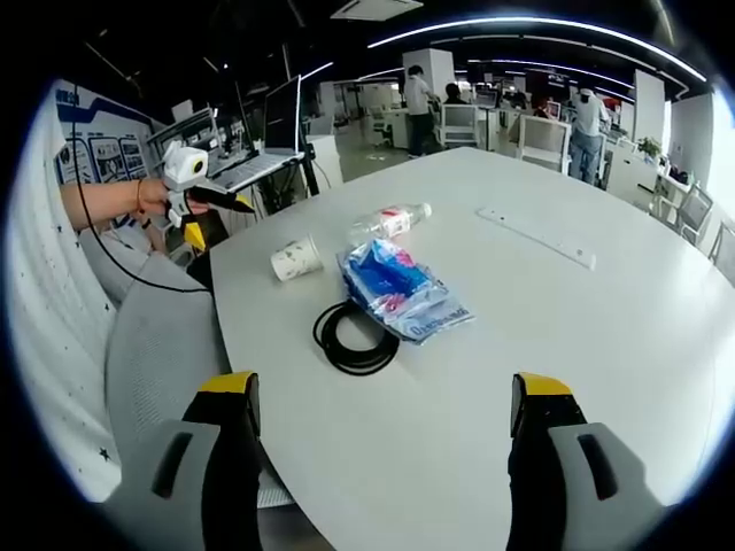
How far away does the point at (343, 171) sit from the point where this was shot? 3304 millimetres.
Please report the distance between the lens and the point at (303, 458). 187 millimetres.
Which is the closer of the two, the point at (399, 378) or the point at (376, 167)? The point at (399, 378).
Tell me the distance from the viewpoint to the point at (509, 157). 890 millimetres.
